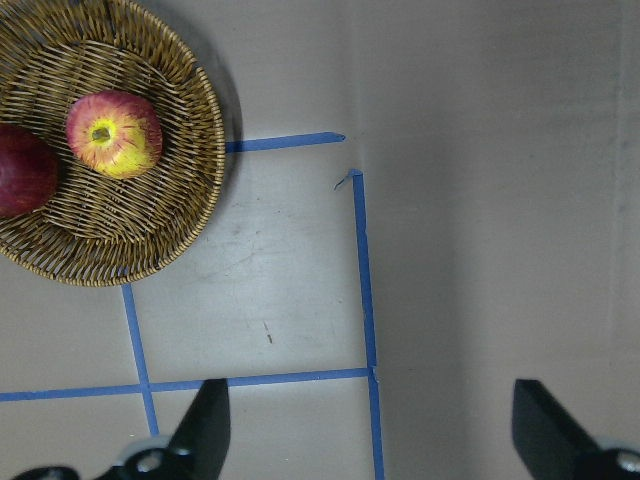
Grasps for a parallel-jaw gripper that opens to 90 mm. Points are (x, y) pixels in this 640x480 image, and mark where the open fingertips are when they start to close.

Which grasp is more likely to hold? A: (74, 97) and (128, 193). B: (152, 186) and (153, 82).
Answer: A

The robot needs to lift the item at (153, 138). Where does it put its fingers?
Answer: [[111, 78], [126, 188]]

